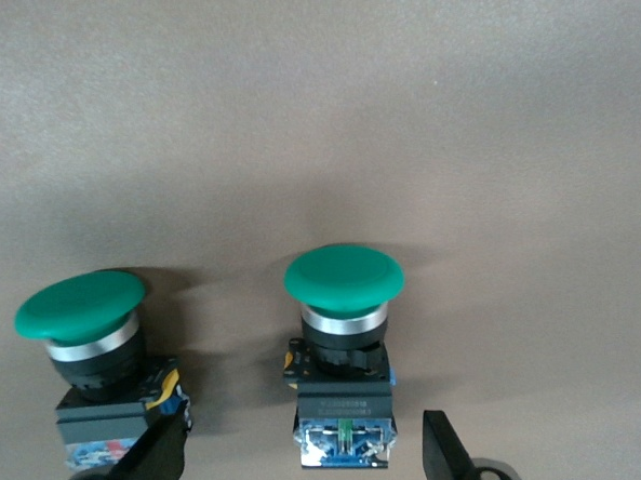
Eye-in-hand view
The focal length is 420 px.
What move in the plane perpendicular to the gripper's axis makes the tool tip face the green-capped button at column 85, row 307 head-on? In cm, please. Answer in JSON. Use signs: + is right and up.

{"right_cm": -6.7, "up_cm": 5.1}

